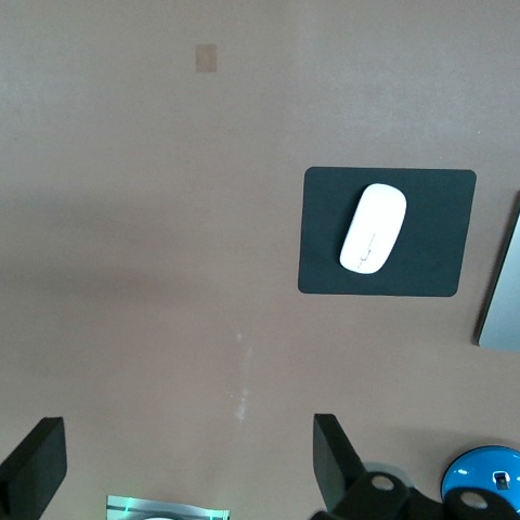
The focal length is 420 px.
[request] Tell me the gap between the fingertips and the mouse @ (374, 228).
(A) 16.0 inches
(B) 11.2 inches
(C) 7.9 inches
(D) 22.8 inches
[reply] (A)
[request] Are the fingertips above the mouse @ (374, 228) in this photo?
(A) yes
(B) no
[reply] (B)
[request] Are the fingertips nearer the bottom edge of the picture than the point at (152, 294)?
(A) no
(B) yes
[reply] (B)
